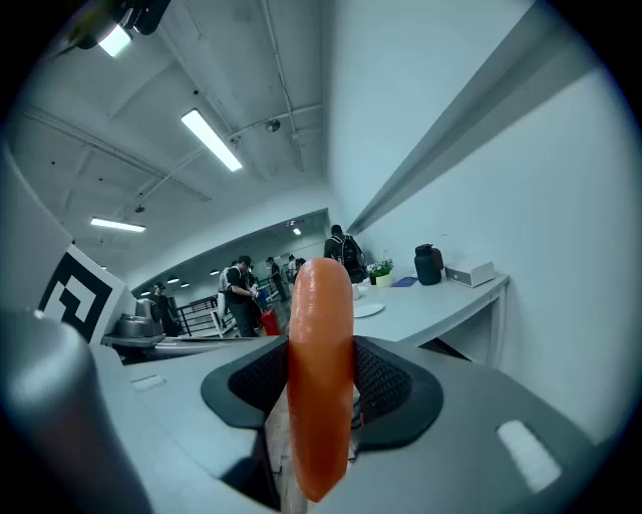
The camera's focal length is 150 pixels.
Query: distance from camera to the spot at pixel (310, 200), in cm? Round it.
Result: Approx. 309 cm.
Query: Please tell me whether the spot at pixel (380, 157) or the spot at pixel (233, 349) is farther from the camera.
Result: The spot at pixel (380, 157).
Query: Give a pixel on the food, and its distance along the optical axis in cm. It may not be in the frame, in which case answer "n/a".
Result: (321, 382), 8 cm
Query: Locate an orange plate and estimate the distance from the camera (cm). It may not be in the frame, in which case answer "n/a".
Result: n/a
